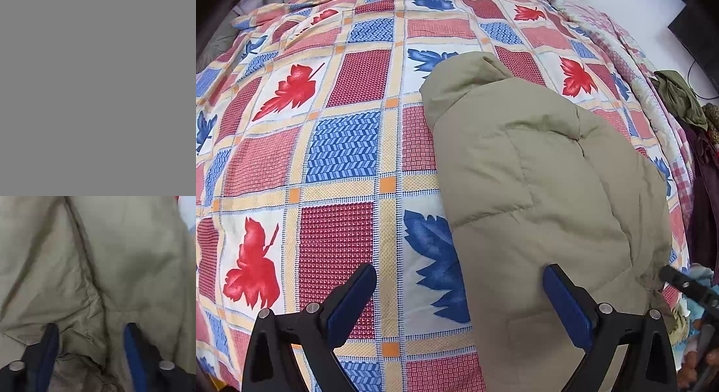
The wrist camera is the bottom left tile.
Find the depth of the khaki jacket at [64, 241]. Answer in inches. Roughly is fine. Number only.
5
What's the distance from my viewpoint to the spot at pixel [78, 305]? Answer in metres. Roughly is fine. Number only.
0.14
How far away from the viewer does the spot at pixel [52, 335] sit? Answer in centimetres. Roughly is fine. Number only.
10
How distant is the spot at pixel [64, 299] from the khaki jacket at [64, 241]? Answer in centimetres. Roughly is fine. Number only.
4
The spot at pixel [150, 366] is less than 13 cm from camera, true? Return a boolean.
True
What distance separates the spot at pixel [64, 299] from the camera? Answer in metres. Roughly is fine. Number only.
0.14
